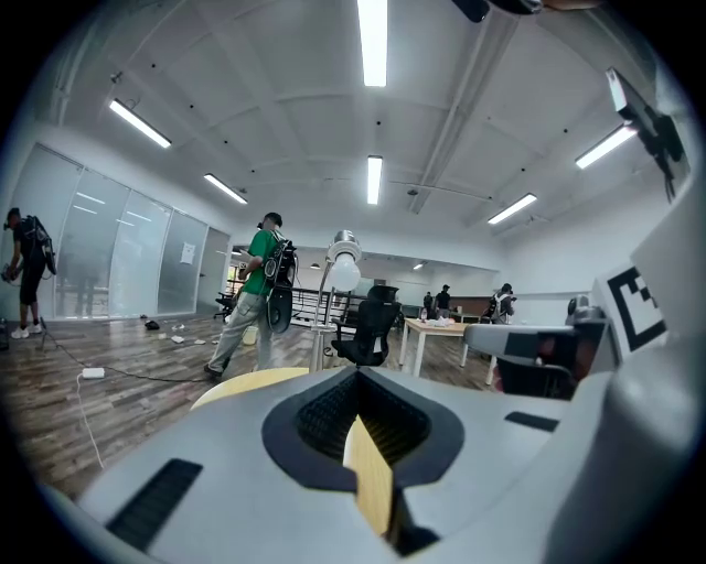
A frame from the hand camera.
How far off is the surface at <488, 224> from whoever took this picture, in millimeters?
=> 3680 millimeters
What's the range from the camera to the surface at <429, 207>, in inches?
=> 150.2 inches
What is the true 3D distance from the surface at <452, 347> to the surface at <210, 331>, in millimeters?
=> 5263 millimeters
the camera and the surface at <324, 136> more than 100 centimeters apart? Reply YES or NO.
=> YES
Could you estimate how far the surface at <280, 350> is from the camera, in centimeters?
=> 238.8 centimeters
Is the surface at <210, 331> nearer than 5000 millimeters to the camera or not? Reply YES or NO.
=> YES
